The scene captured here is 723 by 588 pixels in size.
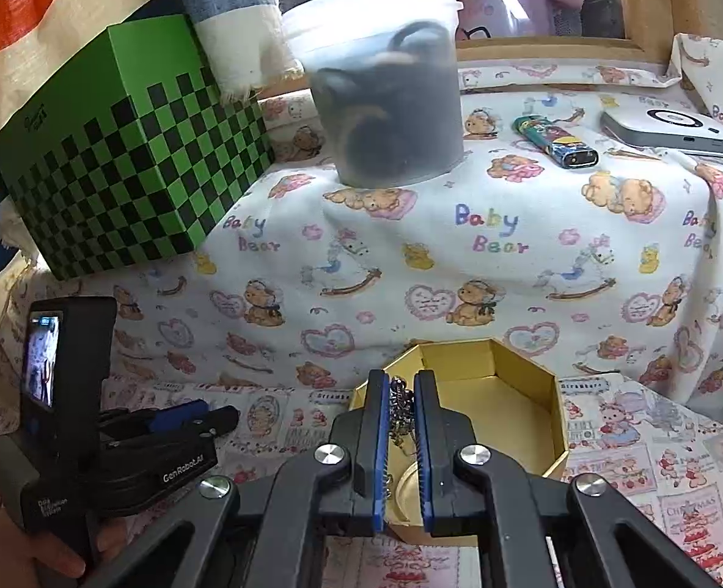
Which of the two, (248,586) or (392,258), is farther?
(392,258)

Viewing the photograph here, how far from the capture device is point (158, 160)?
0.538 ft

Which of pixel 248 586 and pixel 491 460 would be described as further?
pixel 491 460

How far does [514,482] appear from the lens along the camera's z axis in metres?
0.067

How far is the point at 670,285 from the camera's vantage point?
0.172 metres

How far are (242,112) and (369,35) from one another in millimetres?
135

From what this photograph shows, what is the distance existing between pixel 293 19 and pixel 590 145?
173 mm

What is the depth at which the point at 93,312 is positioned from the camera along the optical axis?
0.474 feet

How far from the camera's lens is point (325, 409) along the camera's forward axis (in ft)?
0.872

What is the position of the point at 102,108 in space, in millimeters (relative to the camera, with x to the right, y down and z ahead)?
(-136, -92, 141)

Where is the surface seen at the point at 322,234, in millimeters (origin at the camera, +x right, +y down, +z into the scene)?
(-21, -32, 200)

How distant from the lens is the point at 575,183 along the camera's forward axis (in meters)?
0.156

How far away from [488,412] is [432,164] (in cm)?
15.7

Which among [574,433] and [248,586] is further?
[574,433]

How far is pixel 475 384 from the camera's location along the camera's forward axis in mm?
246

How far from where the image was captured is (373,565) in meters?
0.167

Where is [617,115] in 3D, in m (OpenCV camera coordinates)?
(0.167, -0.119, 0.185)

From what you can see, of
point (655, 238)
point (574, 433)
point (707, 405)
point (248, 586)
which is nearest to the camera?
point (248, 586)

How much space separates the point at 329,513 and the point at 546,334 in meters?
0.196

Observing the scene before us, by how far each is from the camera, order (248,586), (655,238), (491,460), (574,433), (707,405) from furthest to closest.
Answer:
(707,405), (574,433), (655,238), (491,460), (248,586)

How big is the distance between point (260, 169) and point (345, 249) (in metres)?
0.119

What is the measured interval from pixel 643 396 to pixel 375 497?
0.236 meters

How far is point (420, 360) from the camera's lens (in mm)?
246
